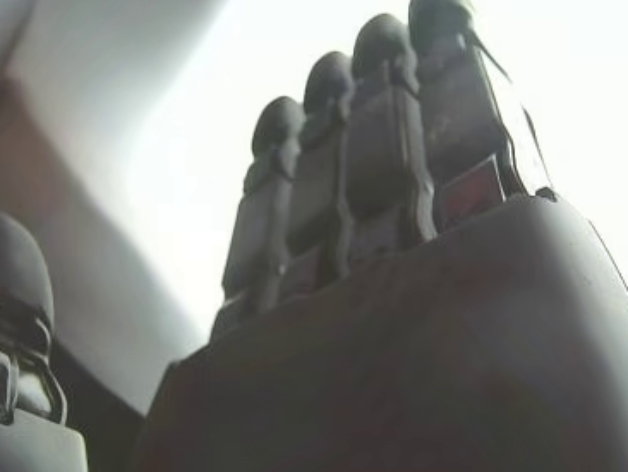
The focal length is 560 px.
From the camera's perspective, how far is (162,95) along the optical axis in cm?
42.4

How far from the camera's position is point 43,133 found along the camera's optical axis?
0.469 metres

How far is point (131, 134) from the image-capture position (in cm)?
45.0

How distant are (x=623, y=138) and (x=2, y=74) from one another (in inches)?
18.05

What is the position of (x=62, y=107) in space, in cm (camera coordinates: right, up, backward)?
(-20.8, 10.6, -45.1)

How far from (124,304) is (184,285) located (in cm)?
7.5

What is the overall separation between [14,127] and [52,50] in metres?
0.091

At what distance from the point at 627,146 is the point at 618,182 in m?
0.025

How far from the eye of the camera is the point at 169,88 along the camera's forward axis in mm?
420

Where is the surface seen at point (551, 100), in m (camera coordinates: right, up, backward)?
(0.148, 0.085, -0.359)

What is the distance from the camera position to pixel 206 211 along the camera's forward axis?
0.470 meters

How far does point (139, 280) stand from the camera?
52.1cm

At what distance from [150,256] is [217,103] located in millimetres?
166

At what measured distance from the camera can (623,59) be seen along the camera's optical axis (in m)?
0.336

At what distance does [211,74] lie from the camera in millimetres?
407

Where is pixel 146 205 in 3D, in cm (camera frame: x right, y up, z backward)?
(-14.5, 2.7, -48.0)

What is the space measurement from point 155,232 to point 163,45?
16.7 cm

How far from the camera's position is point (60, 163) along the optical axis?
480 millimetres
